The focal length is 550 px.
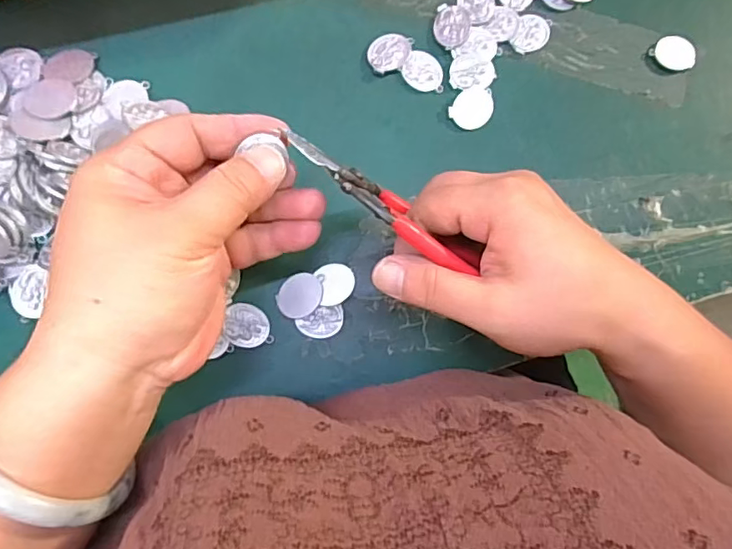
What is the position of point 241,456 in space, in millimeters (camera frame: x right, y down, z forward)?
(-45, 66, 204)

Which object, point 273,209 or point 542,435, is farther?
point 273,209

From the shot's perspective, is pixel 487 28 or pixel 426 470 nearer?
pixel 426 470

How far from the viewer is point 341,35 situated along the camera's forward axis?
31.4 cm

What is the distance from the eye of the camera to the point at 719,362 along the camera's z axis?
229 mm

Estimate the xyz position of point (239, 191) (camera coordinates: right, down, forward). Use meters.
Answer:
(-0.046, -0.031, 0.210)

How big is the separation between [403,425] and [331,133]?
6.44 inches

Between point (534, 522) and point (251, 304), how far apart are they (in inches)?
7.10

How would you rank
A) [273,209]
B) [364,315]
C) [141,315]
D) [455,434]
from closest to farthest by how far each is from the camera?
[141,315], [455,434], [273,209], [364,315]

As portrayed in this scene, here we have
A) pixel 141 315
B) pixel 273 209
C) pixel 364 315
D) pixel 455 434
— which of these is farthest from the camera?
pixel 364 315

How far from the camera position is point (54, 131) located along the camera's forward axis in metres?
0.290

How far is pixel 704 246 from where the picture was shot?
1.026 ft

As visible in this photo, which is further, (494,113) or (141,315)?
(494,113)

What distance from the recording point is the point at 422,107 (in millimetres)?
313

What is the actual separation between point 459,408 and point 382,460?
0.154 ft

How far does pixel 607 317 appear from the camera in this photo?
0.216 m

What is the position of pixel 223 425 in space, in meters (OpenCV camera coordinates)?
(-0.055, 0.059, 0.219)

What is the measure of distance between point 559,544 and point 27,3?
357 mm

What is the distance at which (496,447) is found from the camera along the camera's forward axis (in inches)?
7.93

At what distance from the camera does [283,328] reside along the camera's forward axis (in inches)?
11.60

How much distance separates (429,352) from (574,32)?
0.209 meters

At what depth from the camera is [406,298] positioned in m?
0.234

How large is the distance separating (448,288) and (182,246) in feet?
0.333
